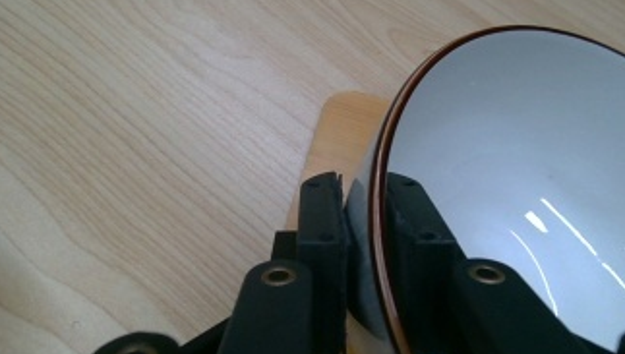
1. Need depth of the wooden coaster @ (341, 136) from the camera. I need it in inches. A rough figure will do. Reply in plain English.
Approximately 7 in.
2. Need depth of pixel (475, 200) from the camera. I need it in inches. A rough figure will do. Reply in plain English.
Approximately 6 in.
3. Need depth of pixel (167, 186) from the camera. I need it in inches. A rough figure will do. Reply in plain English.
Approximately 6 in.
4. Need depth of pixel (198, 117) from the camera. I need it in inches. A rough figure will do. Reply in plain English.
Approximately 7 in.
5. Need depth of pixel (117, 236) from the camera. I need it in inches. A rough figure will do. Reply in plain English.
Approximately 6 in.
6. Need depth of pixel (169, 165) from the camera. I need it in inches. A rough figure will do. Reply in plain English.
Approximately 6 in.
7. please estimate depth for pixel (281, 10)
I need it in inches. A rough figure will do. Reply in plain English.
Depth: 8 in.
